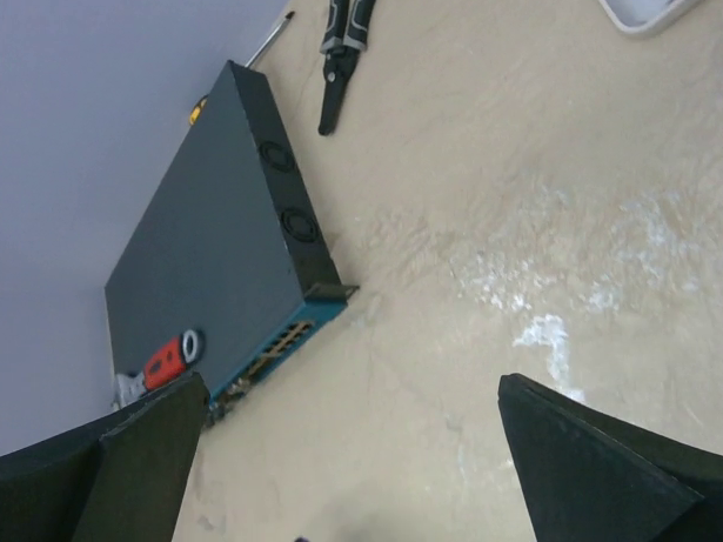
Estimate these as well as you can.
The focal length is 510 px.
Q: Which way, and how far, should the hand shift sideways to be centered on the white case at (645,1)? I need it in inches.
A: 6 inches to the right
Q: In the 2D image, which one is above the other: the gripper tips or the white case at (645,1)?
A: the white case at (645,1)
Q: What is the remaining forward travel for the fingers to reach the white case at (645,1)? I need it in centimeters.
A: 19 centimeters
